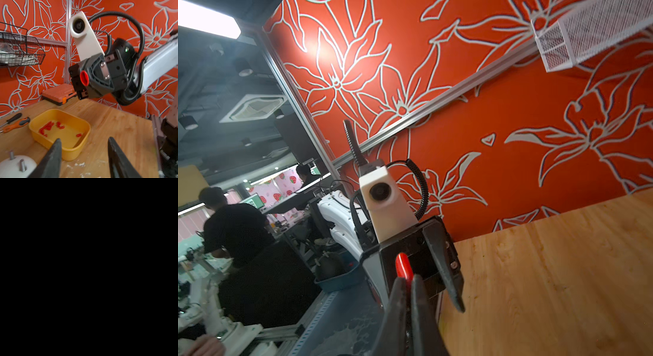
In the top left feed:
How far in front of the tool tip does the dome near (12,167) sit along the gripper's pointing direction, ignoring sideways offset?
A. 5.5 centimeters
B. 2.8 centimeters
A

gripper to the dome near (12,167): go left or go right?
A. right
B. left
B

